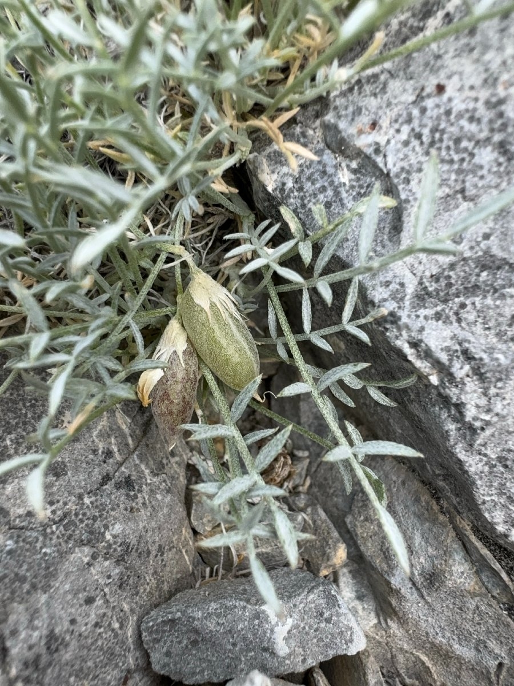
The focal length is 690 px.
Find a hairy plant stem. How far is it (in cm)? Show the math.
Pixel: (321, 399)
Opposite edges: (267, 286), (384, 525)
Size in pixels = √((384 − 267)² + (525 − 286)²) = 266 px
Physical size ≈ 4.4 cm
Distance = focal length × physical size ÷ size in pixels = 690 × 4.4 ÷ 266 = 11.4 cm
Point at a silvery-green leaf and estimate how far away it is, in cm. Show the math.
Pixel: (427, 198)
Opposite edges: (418, 243), (434, 151)
Size in pixels = √((434 − 418)² + (243 − 151)²) = 93 px
Physical size ≈ 1.3 cm
Distance = focal length × physical size ÷ size in pixels = 690 × 1.3 ÷ 93 = 9.6 cm
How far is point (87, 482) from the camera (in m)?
0.124
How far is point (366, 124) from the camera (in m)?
0.110
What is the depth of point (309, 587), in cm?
12.7
